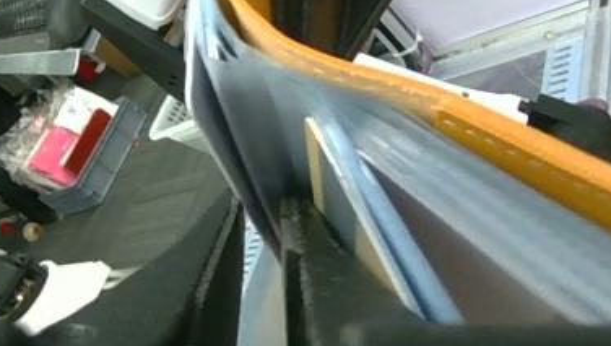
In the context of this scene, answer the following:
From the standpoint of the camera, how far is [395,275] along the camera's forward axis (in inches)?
3.97

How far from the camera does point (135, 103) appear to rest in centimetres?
390.8

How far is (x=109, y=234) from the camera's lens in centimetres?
323.2

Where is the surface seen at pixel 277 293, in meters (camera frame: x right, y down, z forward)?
(-0.031, 0.130, 0.783)

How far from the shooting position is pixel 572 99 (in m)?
0.637

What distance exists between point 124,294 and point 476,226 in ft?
0.150

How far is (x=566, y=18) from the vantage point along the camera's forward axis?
712mm

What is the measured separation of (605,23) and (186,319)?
686 mm

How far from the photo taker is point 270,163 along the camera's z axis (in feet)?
0.413

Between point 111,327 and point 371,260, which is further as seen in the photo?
point 371,260

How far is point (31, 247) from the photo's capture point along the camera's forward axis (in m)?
3.887

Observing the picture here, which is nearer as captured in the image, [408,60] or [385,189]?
[385,189]

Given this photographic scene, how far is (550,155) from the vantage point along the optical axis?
8.4 centimetres

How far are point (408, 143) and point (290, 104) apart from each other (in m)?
0.023

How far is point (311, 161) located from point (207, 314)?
0.041m

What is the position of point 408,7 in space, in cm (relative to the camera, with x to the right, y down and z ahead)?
(11.9, -19.2, 79.6)

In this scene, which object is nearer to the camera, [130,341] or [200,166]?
[130,341]

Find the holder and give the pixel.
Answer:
(589, 198)
